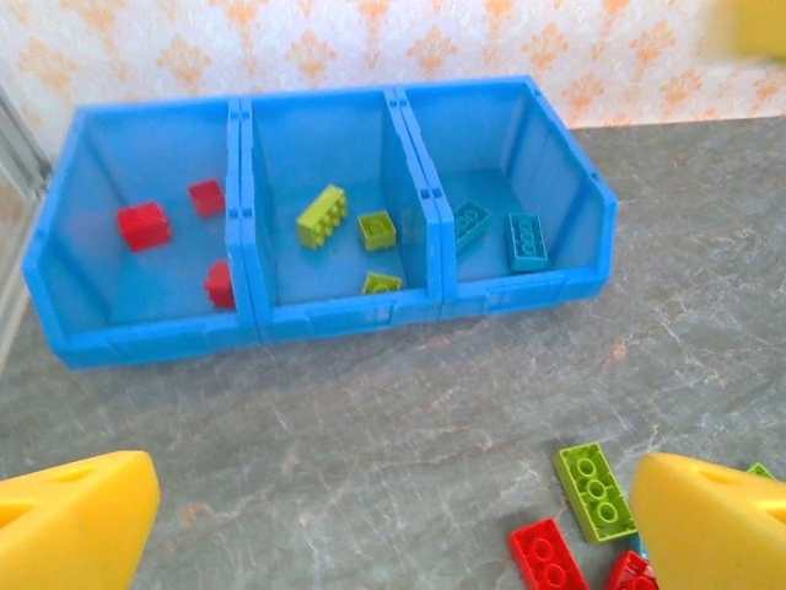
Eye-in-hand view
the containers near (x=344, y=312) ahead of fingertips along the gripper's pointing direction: 27.9 centimeters
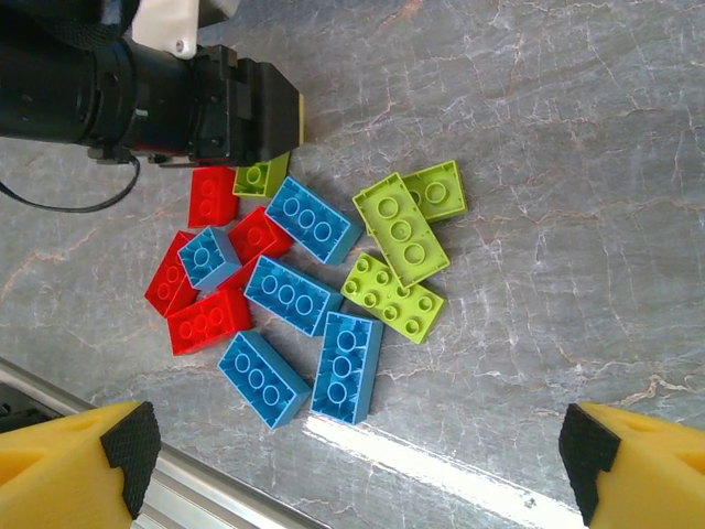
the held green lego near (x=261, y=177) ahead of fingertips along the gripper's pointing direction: 23.7 centimeters
